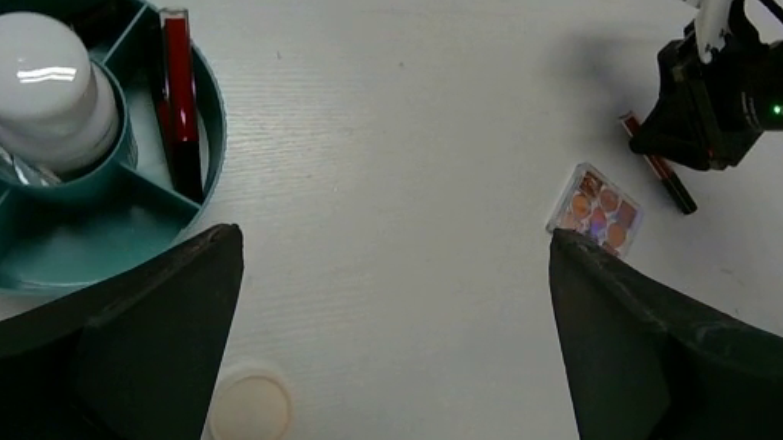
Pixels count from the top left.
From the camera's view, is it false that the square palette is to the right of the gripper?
No.

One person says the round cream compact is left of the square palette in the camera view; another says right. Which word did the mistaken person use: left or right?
Right.

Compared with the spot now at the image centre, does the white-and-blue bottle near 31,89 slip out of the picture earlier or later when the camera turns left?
Later.

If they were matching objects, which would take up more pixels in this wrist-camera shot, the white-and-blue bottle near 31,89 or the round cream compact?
The white-and-blue bottle.

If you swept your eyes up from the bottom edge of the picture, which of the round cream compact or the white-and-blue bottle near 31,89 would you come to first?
The round cream compact.

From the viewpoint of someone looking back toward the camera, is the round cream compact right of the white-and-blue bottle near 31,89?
No.

